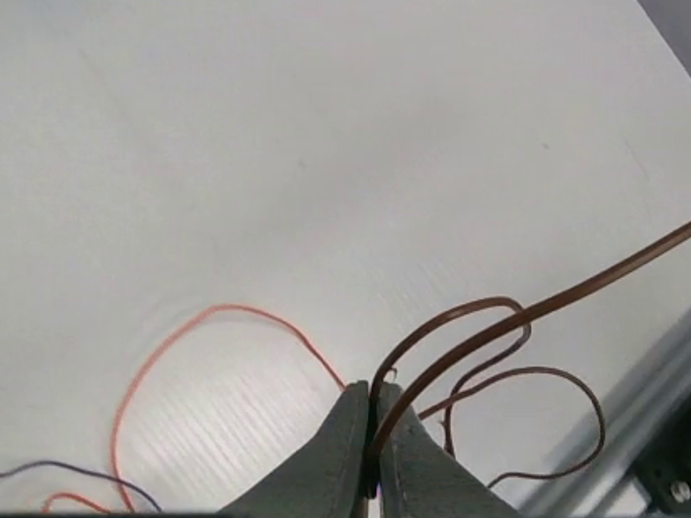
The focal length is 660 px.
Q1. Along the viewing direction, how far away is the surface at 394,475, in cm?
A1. Roughly 9 centimetres from the viewpoint.

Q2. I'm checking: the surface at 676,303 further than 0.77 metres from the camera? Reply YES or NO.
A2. NO

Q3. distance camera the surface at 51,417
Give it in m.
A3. I'd estimate 0.34 metres.

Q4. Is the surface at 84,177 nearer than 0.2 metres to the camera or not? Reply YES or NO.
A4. NO

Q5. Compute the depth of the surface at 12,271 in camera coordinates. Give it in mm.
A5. Somewhere near 365 millimetres.

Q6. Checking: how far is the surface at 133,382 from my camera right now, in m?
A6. Maybe 0.36 metres.

